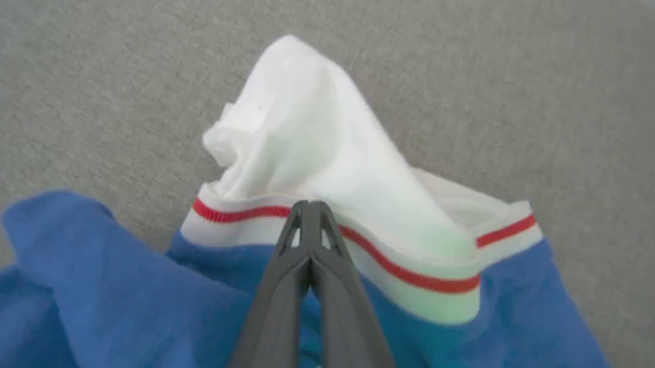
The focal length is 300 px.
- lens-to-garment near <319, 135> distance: 3.9 in.
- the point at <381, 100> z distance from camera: 5.6 in.
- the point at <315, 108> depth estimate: 3.9 in.
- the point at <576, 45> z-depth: 6.8 in.
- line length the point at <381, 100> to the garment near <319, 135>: 2.2 in.
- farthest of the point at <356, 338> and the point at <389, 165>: The point at <389, 165>.
